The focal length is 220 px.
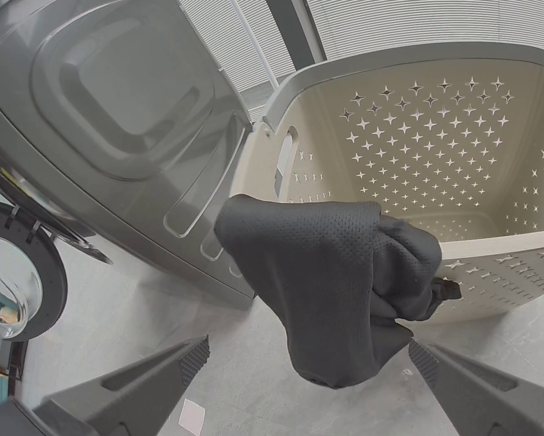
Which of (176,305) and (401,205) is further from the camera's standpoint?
(176,305)

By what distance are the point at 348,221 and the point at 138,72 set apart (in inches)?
13.95

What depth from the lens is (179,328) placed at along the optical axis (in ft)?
1.805

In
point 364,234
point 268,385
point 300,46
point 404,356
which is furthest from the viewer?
point 300,46

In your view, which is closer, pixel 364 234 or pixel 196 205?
pixel 364 234

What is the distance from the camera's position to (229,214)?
12.3 centimetres

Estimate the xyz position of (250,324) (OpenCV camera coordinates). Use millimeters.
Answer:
(-54, 241, 461)

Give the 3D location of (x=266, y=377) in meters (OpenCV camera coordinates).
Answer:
(-0.020, 0.321, 0.372)

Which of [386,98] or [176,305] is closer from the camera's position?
[386,98]

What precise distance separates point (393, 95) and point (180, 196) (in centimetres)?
34.0

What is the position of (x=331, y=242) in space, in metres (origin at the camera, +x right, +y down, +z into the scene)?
(0.025, 0.010, 0.087)

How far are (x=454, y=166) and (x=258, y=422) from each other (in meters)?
0.603

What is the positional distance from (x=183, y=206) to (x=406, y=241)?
31.9 centimetres

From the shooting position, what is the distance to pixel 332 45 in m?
0.602

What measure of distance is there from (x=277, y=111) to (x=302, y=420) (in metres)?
0.489

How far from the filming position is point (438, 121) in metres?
0.239

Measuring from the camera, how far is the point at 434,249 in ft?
0.302

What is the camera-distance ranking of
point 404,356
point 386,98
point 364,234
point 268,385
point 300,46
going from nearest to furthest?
1. point 364,234
2. point 386,98
3. point 404,356
4. point 268,385
5. point 300,46

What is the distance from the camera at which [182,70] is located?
1.058 feet

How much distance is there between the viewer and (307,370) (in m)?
0.175

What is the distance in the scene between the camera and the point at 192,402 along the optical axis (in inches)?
15.90

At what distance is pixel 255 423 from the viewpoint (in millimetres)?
323

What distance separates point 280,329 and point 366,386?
0.206 m
